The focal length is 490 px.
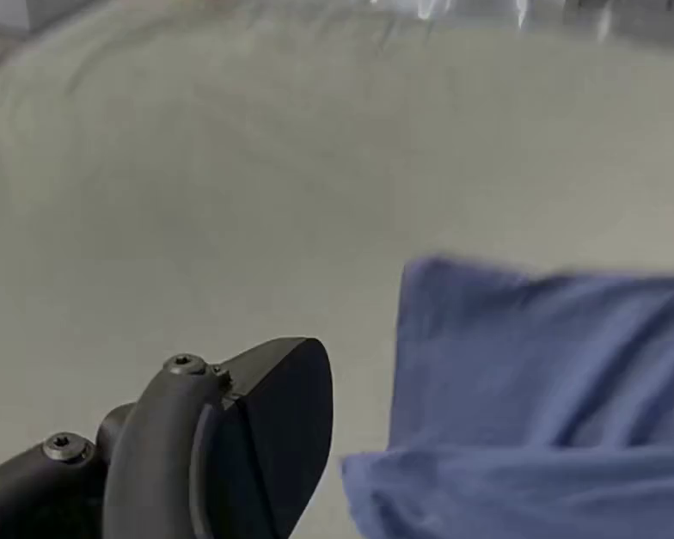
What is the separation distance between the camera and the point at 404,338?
42.4 cm

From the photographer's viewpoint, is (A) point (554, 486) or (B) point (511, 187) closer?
(A) point (554, 486)

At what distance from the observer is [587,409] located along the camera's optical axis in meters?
0.354

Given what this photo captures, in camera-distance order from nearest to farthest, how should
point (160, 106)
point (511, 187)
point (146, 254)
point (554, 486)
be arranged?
point (554, 486) < point (146, 254) < point (511, 187) < point (160, 106)

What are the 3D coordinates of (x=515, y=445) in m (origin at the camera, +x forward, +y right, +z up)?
(0.341, 0.119, -0.136)

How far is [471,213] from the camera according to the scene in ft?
1.823

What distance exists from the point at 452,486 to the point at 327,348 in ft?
0.499

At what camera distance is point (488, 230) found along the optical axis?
0.530 meters

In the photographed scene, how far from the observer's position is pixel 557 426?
34.6 centimetres

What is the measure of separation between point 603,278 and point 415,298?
199 mm

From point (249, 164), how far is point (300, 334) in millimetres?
279

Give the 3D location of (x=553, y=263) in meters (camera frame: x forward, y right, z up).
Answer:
(0.485, 0.224, 0.000)

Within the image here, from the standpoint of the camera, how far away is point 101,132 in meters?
0.679

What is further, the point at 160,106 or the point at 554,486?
the point at 160,106

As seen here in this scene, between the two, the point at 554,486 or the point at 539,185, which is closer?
the point at 554,486

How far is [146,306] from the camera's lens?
0.453m

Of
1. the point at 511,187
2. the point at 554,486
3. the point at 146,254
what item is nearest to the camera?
the point at 554,486

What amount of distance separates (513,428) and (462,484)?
62mm

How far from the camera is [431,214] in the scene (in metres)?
0.554

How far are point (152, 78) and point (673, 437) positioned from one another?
904mm

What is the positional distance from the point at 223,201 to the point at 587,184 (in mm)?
471

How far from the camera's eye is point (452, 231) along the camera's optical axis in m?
0.530

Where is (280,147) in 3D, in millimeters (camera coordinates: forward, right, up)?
(657, -80, 158)
